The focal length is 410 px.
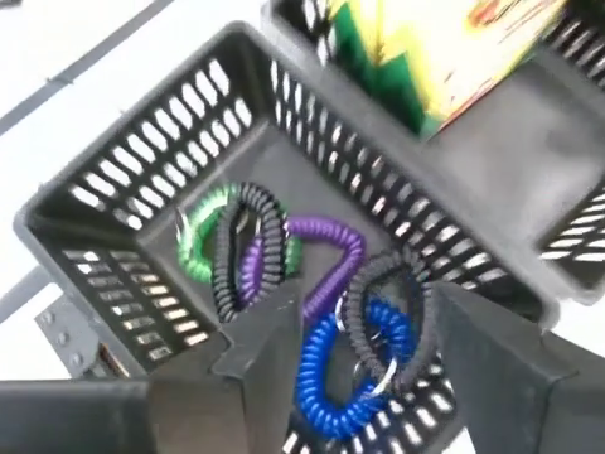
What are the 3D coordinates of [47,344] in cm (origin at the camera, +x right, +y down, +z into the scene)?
(-19.6, 9.1, 32.7)

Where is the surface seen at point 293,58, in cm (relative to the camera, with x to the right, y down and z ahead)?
(-0.3, -6.1, 14.9)

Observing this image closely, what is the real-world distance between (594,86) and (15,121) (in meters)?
1.575

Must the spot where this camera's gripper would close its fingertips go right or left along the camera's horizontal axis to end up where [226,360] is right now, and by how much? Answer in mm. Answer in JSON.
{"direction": "left", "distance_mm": 31}

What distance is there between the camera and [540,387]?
58mm

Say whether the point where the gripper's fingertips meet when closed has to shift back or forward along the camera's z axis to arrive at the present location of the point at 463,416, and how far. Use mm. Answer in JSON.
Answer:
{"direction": "back", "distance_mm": 22}

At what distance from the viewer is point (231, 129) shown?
19.0 cm

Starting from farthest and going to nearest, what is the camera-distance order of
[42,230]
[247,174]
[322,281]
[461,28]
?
[247,174] > [322,281] > [42,230] > [461,28]

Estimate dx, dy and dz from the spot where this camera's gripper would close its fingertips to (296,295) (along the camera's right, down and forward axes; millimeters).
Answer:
(-20, -4, -13)

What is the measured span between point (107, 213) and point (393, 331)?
12.4cm

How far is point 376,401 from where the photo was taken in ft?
0.513

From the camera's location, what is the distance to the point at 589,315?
163 millimetres

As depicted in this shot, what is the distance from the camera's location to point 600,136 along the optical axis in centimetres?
17.5

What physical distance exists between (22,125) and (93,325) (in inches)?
58.28

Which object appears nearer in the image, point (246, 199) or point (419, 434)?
point (419, 434)

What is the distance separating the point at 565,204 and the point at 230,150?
15.5 cm

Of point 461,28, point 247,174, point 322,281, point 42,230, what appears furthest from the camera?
point 247,174

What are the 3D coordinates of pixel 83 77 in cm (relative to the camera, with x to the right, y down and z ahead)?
(-68.5, -47.0, 133.5)

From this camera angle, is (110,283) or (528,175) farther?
(528,175)

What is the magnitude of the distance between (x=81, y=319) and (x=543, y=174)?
32.3 cm

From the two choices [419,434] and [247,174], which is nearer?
[419,434]

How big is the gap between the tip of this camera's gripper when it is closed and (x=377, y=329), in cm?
5.8

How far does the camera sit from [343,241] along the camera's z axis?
0.174 metres

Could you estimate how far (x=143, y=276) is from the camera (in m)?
0.178

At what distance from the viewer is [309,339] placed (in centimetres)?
17.0

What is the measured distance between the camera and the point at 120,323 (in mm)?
142

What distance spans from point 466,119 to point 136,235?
162 millimetres
